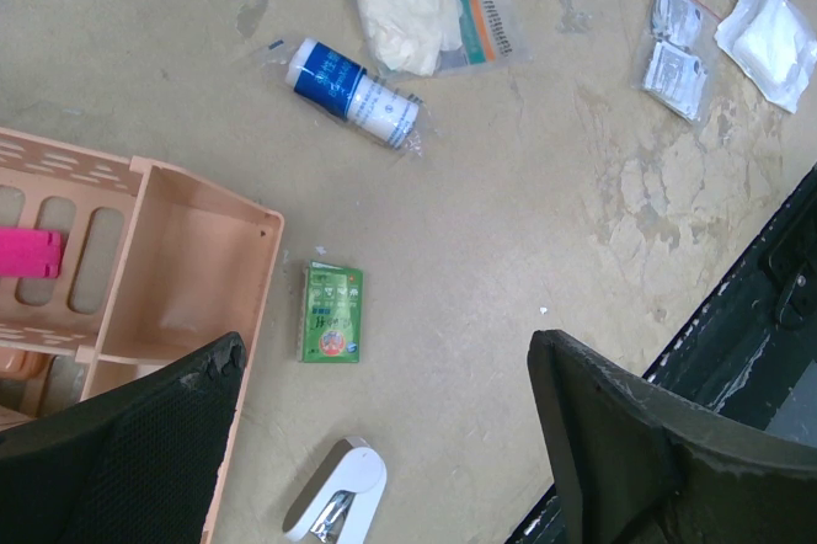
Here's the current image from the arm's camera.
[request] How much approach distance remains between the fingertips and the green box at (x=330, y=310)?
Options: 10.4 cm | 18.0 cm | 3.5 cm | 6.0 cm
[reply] 10.4 cm
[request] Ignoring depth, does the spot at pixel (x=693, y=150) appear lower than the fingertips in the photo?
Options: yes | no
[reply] no
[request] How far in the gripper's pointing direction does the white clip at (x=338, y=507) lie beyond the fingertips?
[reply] 1.4 cm
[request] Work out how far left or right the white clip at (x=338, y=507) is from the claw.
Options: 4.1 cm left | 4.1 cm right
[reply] 4.1 cm left
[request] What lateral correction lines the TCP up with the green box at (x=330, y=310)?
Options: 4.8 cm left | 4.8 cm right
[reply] 4.8 cm left
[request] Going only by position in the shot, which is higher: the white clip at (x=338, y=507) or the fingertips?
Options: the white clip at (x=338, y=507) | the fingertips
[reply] the fingertips
